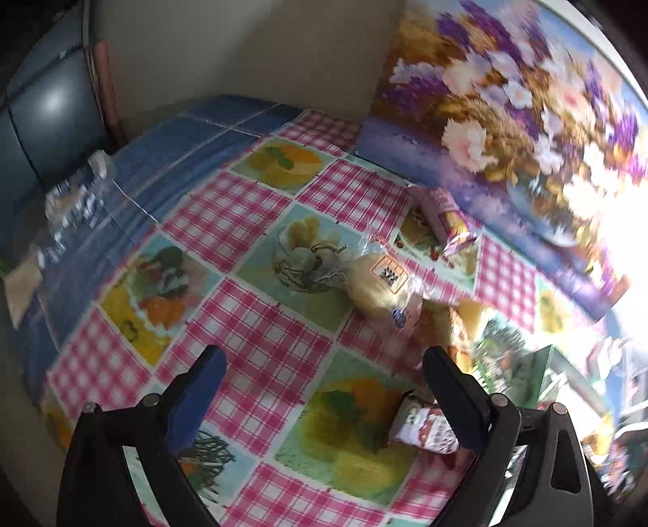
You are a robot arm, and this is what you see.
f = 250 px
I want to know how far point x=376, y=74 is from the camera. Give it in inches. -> 13.0 in
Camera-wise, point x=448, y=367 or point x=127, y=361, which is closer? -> point x=448, y=367
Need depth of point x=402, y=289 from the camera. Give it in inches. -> 8.0 in
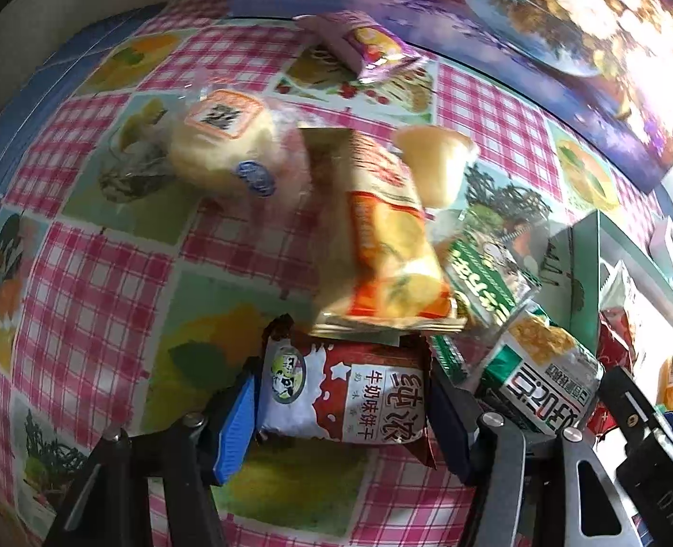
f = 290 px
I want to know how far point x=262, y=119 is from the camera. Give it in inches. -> 4.6 in
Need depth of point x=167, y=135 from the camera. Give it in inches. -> 4.3 in
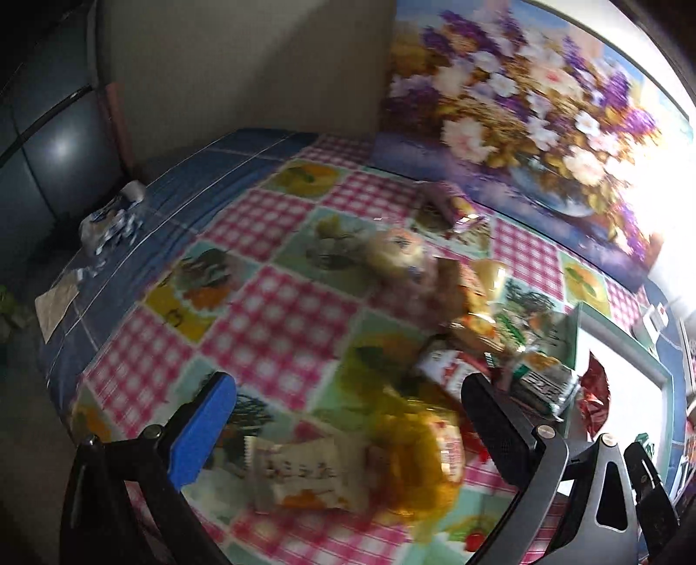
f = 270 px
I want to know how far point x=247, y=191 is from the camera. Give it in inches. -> 15.3 in
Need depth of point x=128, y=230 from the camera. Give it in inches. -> 12.3 in
